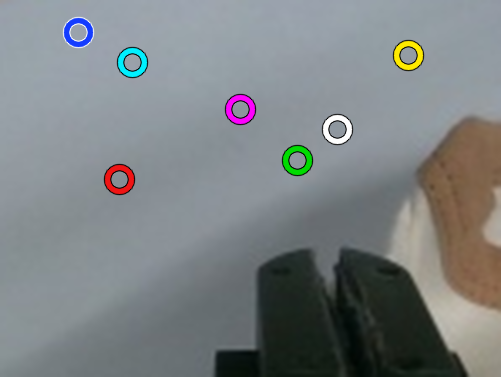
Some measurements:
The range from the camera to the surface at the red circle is 7.2 inches.
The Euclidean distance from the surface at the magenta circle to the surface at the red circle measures 1.5 inches.
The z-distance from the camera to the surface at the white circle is 7.6 inches.
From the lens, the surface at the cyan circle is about 7.9 inches away.
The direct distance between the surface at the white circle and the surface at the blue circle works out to 3.0 inches.
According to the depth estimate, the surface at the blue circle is 8.1 inches from the camera.
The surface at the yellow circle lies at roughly 8.2 inches from the camera.
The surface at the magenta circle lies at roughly 7.7 inches from the camera.
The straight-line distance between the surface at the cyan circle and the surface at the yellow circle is 3.0 inches.
